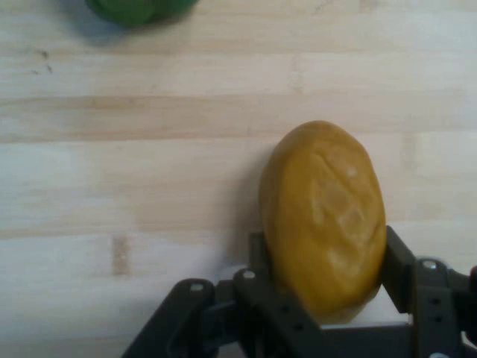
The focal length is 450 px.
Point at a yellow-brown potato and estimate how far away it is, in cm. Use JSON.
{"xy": [324, 215], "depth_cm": 15.4}
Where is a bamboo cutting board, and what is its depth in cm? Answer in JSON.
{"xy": [149, 149], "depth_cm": 22.9}
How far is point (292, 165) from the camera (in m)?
0.166
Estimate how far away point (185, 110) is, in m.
0.235
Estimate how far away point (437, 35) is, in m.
0.257
